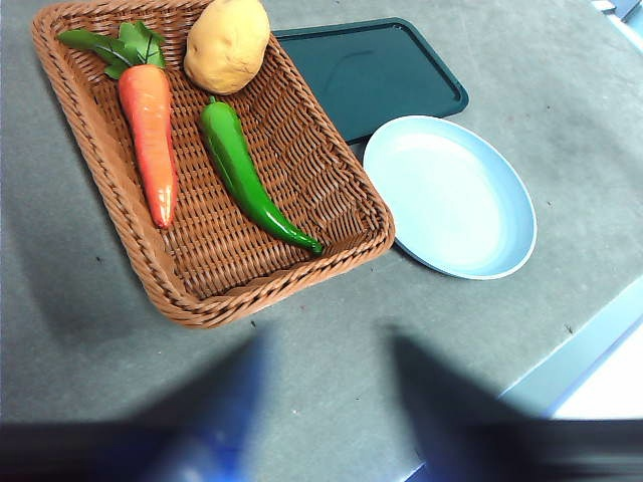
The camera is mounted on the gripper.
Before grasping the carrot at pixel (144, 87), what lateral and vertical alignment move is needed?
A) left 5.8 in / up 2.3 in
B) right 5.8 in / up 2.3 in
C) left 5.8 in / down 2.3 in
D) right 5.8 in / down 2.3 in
A) left 5.8 in / up 2.3 in
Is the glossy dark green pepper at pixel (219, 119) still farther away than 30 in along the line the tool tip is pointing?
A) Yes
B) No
B) No
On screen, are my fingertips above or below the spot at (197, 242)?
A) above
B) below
B) below
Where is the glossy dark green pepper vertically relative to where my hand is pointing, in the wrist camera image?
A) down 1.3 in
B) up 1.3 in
B) up 1.3 in
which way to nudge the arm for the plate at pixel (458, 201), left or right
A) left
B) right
B) right
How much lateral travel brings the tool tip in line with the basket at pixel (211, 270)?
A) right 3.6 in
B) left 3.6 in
B) left 3.6 in
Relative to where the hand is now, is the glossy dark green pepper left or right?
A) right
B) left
B) left
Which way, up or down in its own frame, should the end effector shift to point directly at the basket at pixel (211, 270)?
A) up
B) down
B) down
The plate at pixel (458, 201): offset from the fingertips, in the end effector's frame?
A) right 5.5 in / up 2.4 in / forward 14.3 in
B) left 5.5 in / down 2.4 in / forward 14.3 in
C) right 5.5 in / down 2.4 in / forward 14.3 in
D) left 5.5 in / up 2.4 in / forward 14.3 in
C) right 5.5 in / down 2.4 in / forward 14.3 in
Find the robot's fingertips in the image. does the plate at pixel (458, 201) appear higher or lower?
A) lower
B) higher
B) higher
